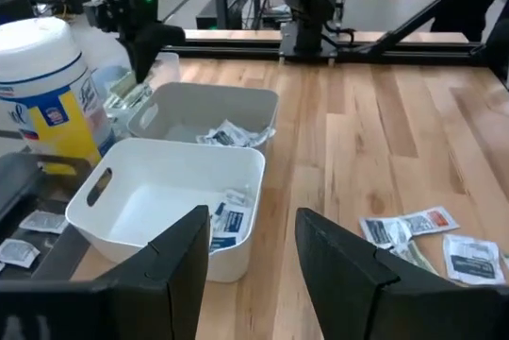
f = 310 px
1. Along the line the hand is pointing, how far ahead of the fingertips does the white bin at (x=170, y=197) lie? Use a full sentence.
Depth-wise, along the approach, the white bin at (x=170, y=197) lies in front of the fingers by 28.3 centimetres.
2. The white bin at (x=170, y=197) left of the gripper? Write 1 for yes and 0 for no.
1
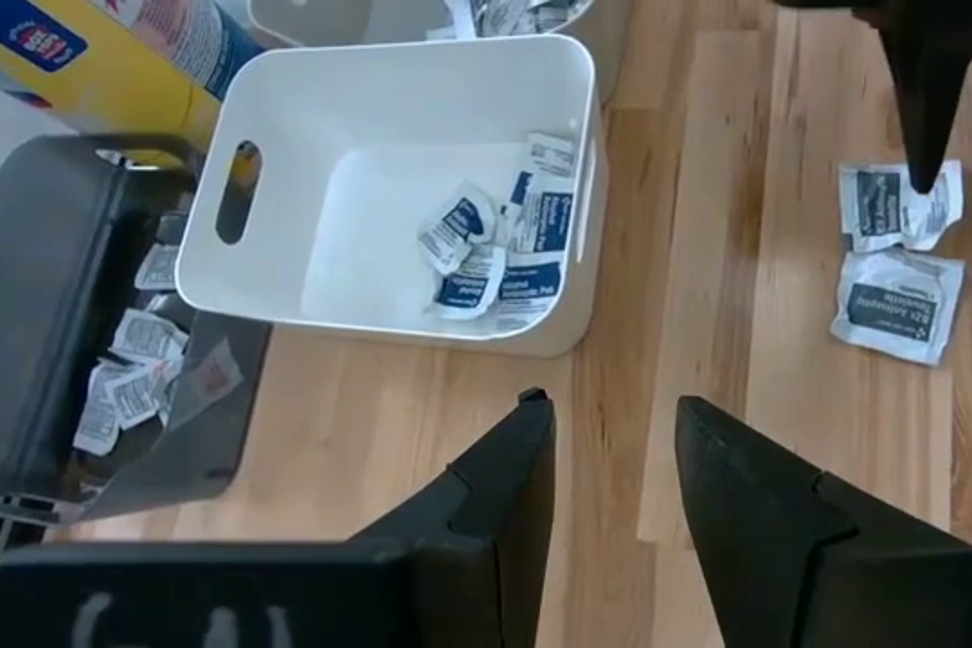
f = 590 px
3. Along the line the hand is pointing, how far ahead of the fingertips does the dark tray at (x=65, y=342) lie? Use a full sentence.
Depth-wise, along the approach, the dark tray at (x=65, y=342) lies in front of the fingers by 23.8 centimetres.
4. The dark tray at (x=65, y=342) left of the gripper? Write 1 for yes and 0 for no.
1
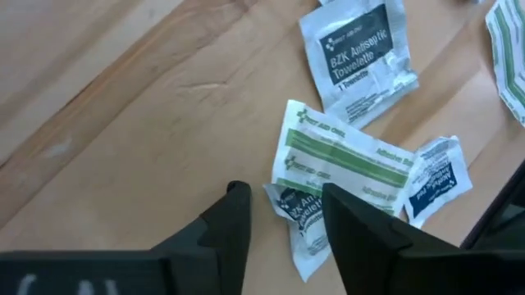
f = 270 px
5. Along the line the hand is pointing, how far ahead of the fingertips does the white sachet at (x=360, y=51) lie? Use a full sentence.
Depth-wise, along the approach, the white sachet at (x=360, y=51) lies in front of the fingers by 1.8 centimetres.
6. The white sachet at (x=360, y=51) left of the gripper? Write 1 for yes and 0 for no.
0
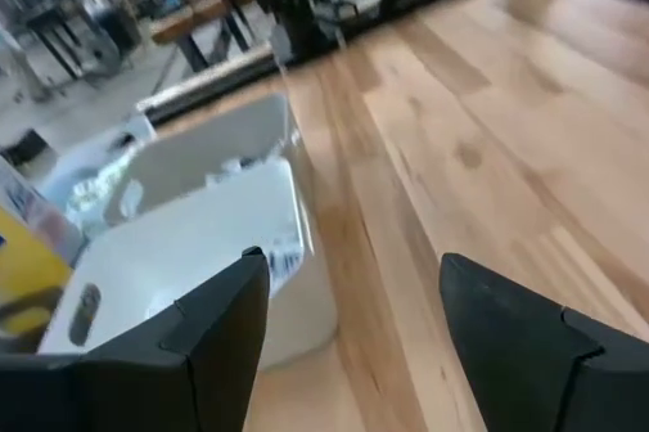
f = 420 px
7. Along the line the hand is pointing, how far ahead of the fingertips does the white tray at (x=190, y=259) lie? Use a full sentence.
Depth-wise, along the approach, the white tray at (x=190, y=259) lies in front of the fingers by 25.1 centimetres.
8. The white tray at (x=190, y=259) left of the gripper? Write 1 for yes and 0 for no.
1
